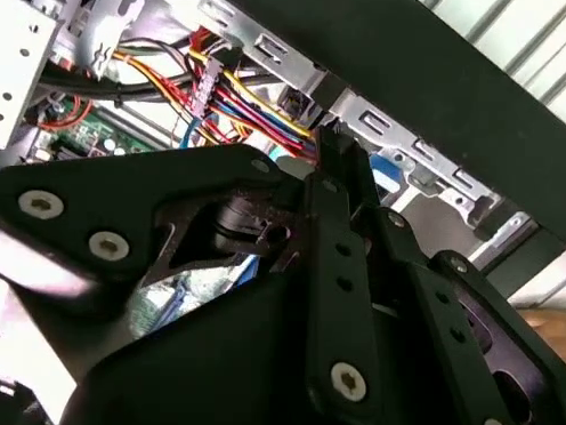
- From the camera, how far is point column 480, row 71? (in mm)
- 153 millimeters.
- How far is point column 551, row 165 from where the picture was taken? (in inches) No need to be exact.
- 7 inches.
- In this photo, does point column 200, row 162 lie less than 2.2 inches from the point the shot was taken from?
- No.
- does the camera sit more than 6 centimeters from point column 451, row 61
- Yes.
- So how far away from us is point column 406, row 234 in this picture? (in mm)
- 123 millimeters.
